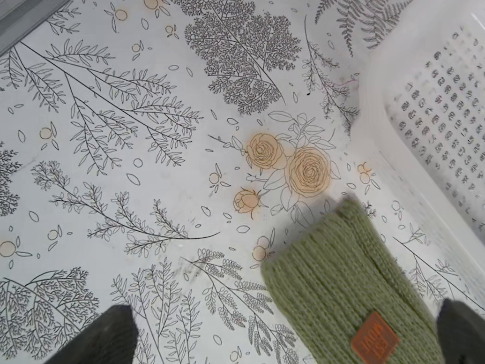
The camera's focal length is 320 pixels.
Suppose two grippers wait at opposite side edges of the image. Which one, right or left, has the longer reach to the square brown tag seen at (374, 343)?
Left.
To move the square brown tag seen at (374, 343) to the centre of the picture, should it be slid left or right?
Left.
